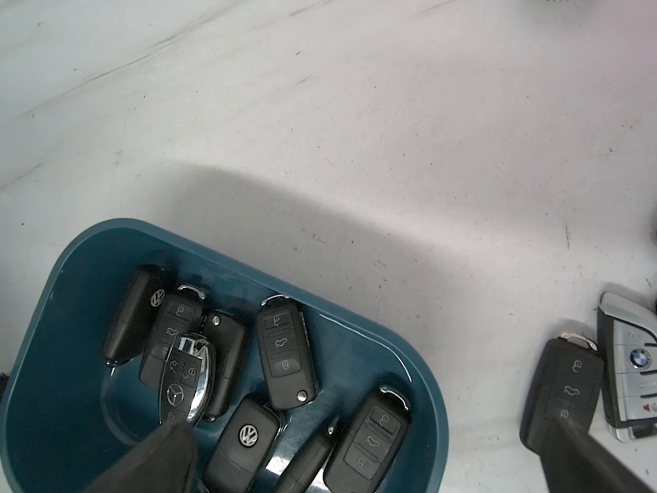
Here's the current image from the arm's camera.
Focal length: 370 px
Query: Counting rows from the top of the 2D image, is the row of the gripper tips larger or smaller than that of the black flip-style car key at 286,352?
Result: larger
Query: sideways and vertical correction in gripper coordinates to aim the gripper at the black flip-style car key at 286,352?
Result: left 2.1 in, down 3.2 in
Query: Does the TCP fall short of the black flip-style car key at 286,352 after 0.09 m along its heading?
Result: yes
